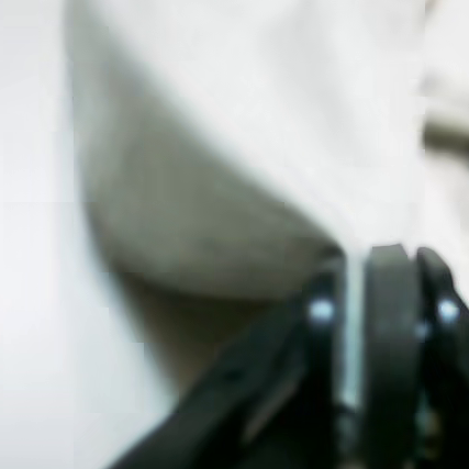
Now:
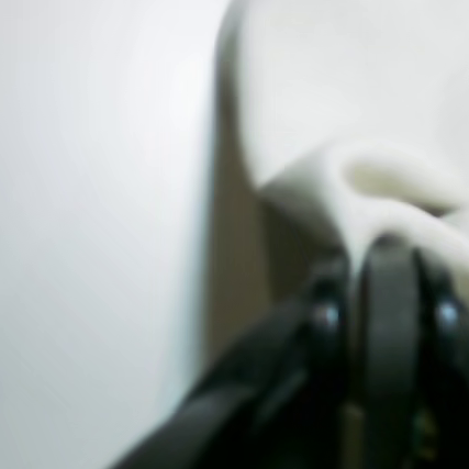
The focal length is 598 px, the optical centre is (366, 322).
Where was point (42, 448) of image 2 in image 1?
out of view
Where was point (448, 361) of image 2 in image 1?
on the gripper
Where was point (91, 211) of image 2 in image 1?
out of view
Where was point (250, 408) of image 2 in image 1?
on the gripper
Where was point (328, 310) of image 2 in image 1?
on the gripper
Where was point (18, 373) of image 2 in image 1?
out of view
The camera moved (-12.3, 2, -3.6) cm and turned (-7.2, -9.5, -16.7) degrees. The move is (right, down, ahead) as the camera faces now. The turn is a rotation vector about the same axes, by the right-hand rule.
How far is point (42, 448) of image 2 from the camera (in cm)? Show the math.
Same point in image 1: out of view, so can't triangulate
Depth by eye ≈ 16.0 cm
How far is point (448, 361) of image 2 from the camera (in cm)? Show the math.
Same point in image 1: it moves with the camera, so can't triangulate
Depth by eye ≈ 9.2 cm
